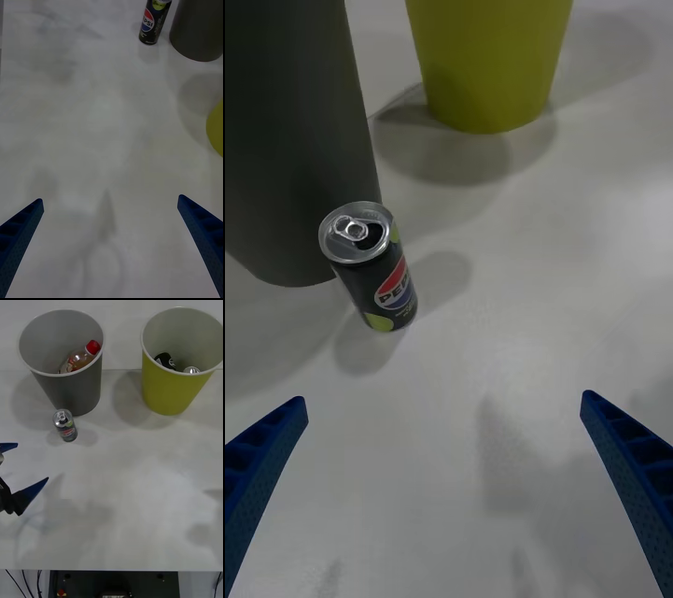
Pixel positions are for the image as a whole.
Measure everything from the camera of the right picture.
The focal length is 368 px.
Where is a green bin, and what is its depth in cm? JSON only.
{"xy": [486, 60], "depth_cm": 36.4}
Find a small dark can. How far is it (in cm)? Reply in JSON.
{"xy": [372, 267], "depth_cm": 24.0}
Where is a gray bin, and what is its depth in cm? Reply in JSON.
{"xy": [290, 140], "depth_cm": 22.5}
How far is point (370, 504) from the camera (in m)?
0.253
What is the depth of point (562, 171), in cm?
40.0
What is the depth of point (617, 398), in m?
0.275
